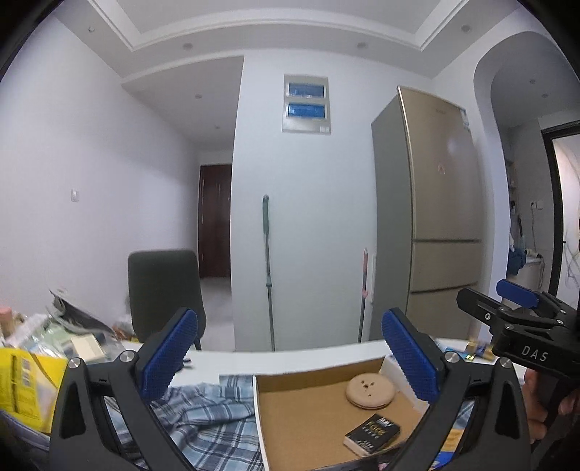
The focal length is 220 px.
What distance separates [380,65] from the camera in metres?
1.324

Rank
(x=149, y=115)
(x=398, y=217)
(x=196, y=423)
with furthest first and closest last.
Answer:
(x=149, y=115) > (x=398, y=217) > (x=196, y=423)

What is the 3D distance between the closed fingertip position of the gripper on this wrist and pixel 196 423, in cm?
24.7

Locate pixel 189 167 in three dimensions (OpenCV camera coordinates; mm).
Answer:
(-1730, -1335, 3418)

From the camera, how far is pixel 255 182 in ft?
4.474

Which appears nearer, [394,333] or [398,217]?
[394,333]

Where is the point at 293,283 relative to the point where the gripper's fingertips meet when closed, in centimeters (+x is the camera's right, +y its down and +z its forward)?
(2.3, 21.1, 128.0)

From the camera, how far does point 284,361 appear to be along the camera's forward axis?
1.385 ft

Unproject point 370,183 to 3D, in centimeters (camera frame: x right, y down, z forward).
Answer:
(54.0, -40.7, 138.4)

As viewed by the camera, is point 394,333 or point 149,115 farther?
point 149,115

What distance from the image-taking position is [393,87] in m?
1.340

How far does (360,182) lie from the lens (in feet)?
4.535

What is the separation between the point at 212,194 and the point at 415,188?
363.5 centimetres

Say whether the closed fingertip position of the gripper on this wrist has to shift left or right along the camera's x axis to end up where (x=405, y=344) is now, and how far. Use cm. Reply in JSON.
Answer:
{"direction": "right", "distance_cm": 5.2}

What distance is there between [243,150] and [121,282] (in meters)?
1.726

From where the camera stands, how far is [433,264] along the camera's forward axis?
0.923 m

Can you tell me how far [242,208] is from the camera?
1370 millimetres

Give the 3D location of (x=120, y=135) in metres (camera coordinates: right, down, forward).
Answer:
(-1.646, -1.066, 1.504)

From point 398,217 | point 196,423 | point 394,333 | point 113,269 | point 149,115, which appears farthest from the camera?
point 149,115

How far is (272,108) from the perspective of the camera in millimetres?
1326

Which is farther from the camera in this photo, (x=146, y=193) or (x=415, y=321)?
(x=146, y=193)

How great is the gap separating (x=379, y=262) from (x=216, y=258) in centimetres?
320.9

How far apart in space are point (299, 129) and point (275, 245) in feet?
2.594

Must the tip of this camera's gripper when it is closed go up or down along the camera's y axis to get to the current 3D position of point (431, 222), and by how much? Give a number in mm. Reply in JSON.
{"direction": "up", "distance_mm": 140}

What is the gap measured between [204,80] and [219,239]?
9.110 feet

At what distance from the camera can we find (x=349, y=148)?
1364 millimetres

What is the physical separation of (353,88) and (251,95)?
0.762 meters
